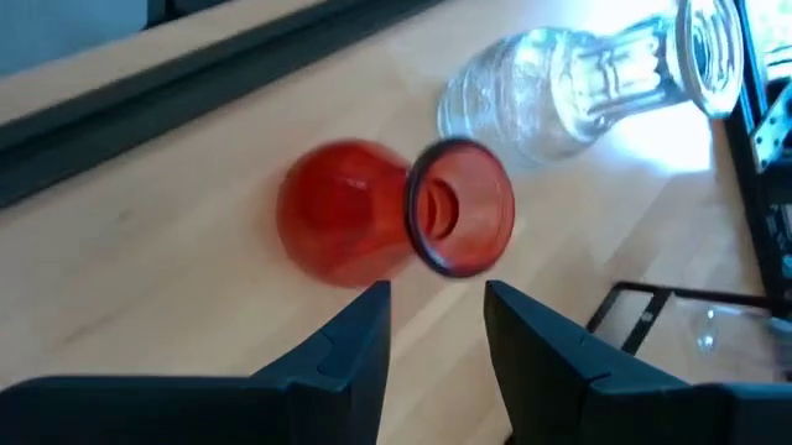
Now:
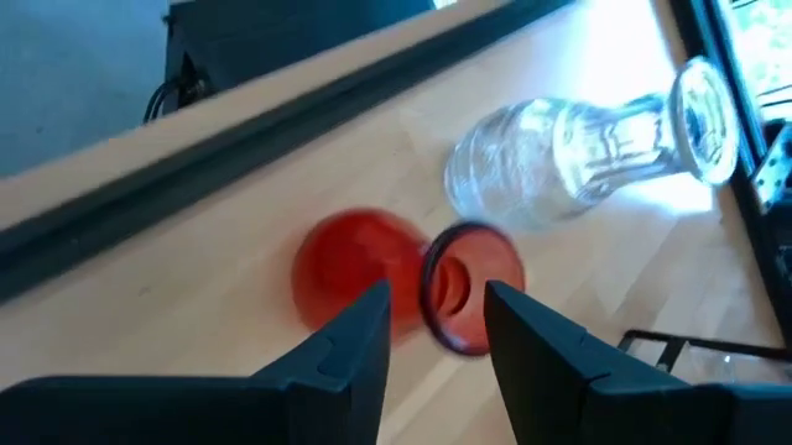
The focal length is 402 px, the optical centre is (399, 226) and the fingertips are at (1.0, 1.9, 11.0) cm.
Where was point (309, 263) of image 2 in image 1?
[295, 198]
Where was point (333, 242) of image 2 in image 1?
[318, 175]
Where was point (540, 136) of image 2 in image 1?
[536, 69]
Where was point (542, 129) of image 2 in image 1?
[539, 61]
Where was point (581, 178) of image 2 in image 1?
[577, 112]
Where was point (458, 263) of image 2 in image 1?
[445, 186]
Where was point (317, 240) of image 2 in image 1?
[302, 174]
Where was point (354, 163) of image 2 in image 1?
[341, 96]
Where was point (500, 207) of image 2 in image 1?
[494, 144]
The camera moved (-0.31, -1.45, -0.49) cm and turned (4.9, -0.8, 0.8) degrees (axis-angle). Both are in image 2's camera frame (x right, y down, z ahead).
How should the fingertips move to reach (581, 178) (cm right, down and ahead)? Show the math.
In image 1: (577, 112)
Lens distortion: small
Without the rotation = (577, 112) rotated by (-4.9, 0.8, -0.8) degrees = (579, 145)
Shift in y = 145 - 178 = -33 px
Pixels from centre = 145 - 226 = -81 px
Depth = (focal length * move down - pixels from centre * move ahead) / shift = (402 * (-1.45) - (-81) * (-0.49)) / (-33) = (-582.9 - 39.69) / (-33) = -622.59 / (-33) = 18.9 cm
Right of the camera = (x - centre x) * depth / focal length = (581 - 399) * 18.9 / 402 = 8.6 cm
Down from the camera = (y - centre y) * depth / focal length = (178 - 226) * 18.9 / 402 = -2.3 cm
From the fingertips = (right, down, depth) - fingertips = (8.6, -2.3, 18.9) - (1.0, 1.9, 11.0) = (7.6, -4.2, 7.9) cm
Would closing now pinch that exact spot? no
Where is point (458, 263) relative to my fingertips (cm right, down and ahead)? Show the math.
In image 1: (445, 186)
Lens distortion: small
Without the rotation = (445, 186) rotated by (-4.9, 0.8, -0.8) degrees = (450, 220)
Shift in y = 220 - 263 = -43 px
Pixels from centre = 220 - 226 = -6 px
Depth = (focal length * move down - pixels from centre * move ahead) / shift = (402 * (-1.45) - (-6) * (-0.49)) / (-43) = (-582.9 - 2.94) / (-43) = -585.84 / (-43) = 13.6 cm
Right of the camera = (x - centre x) * depth / focal length = (458 - 399) * 13.6 / 402 = 2.0 cm
Down from the camera = (y - centre y) * depth / focal length = (263 - 226) * 13.6 / 402 = 1.3 cm
From the fingertips = (right, down, depth) - fingertips = (2.0, 1.3, 13.6) - (1.0, 1.9, 11.0) = (1.0, -0.6, 2.6) cm
Would closing now pinch that exact spot? no
